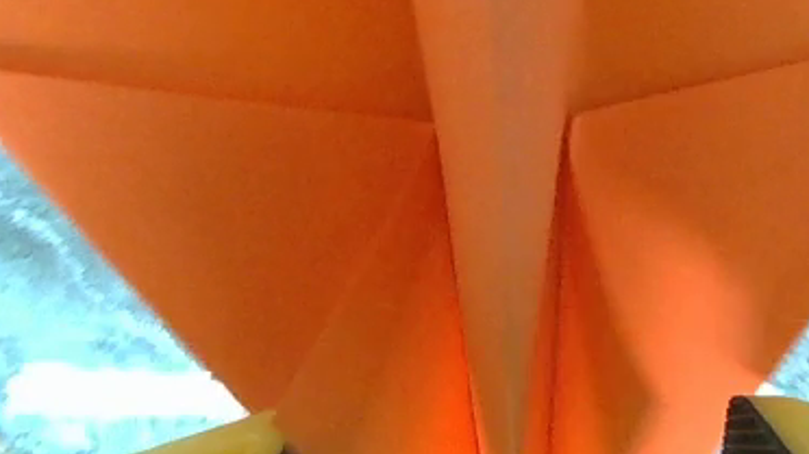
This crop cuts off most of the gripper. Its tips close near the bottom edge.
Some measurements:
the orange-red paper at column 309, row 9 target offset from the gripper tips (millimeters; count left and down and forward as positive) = (21, -47, 8)
